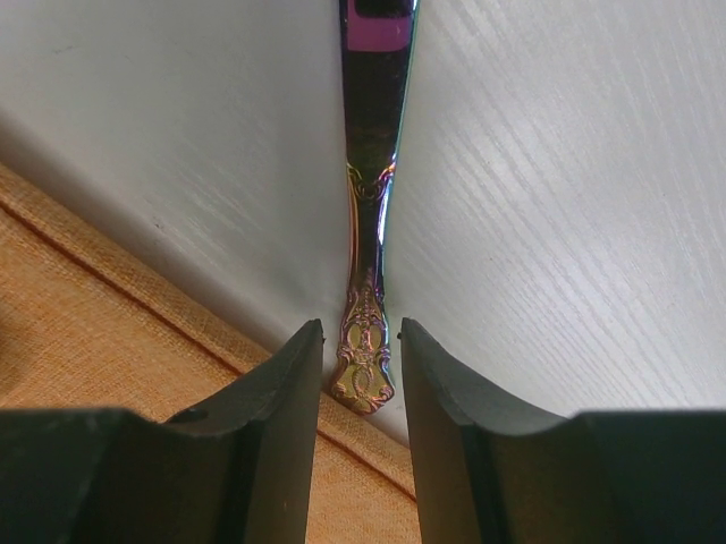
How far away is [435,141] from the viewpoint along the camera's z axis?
12.3 cm

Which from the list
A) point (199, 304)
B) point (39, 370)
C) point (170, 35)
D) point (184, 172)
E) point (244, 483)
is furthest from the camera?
point (39, 370)

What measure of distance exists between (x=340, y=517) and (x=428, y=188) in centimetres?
19.0

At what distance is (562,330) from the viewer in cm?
16.2

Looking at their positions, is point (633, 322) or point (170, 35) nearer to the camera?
point (170, 35)

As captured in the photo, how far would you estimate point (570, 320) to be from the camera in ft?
0.520

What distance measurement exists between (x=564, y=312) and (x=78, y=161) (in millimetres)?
164

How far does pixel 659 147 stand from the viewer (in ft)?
0.401

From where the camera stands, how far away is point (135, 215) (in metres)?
0.138

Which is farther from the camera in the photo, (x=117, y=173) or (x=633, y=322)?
(x=633, y=322)

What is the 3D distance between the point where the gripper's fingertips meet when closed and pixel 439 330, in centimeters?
3.2

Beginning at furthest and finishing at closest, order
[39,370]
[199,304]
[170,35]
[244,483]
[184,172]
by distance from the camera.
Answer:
1. [39,370]
2. [199,304]
3. [184,172]
4. [170,35]
5. [244,483]

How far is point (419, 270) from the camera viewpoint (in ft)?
0.484

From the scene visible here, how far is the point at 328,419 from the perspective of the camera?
0.172 meters

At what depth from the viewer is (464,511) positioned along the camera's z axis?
0.207 ft

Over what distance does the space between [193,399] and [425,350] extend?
0.378 ft

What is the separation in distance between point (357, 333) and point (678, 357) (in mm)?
124

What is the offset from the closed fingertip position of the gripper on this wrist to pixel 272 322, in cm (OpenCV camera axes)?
(-3.2, -0.1, 1.2)

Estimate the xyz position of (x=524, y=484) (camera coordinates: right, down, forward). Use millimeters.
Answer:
(16, 20, 43)

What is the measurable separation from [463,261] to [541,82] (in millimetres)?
57

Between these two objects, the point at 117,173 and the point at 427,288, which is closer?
the point at 117,173

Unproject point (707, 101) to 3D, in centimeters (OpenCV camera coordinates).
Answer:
(9.0, -4.6, 11.5)

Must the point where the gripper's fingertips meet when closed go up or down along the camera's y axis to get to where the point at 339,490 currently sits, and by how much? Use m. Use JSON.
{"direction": "down", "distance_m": 0.082}

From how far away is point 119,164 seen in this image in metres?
0.129

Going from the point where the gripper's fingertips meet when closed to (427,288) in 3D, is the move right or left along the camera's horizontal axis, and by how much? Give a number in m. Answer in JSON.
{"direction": "right", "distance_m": 0.023}

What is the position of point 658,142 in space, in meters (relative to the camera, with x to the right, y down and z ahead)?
(0.082, -0.038, 0.121)
